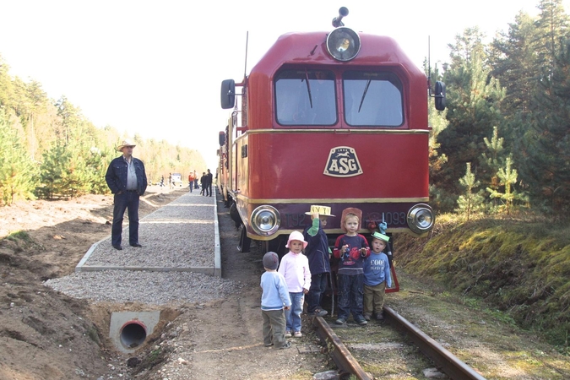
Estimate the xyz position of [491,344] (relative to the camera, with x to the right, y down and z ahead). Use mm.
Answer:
(2061, 1542, 5199)

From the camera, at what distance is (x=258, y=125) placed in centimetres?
613

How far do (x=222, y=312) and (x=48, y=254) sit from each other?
505cm

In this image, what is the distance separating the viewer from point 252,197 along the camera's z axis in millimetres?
6133

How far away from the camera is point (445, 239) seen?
10.5m

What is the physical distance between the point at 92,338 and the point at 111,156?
78.9 feet

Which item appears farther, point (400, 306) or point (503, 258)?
point (503, 258)

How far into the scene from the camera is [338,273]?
6008 mm

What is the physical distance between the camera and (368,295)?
6109 millimetres

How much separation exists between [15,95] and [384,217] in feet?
229

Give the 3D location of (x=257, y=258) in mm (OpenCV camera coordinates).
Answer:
(-543, 1382, 10438)

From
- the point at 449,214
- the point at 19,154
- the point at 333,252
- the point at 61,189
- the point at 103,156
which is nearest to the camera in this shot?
the point at 333,252

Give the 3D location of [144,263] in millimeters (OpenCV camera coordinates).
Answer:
(-2360, 1244, 8750)

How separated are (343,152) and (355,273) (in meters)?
1.45

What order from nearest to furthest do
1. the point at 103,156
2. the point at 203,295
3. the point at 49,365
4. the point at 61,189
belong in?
the point at 49,365 → the point at 203,295 → the point at 61,189 → the point at 103,156

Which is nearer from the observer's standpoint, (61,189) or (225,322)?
(225,322)

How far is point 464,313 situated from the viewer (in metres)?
6.51

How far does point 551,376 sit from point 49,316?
16.8 ft

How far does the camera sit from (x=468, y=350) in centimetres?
494

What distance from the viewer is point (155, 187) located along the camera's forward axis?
57.0m

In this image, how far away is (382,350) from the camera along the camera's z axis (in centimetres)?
496

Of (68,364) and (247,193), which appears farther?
(247,193)

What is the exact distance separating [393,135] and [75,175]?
60.5 feet
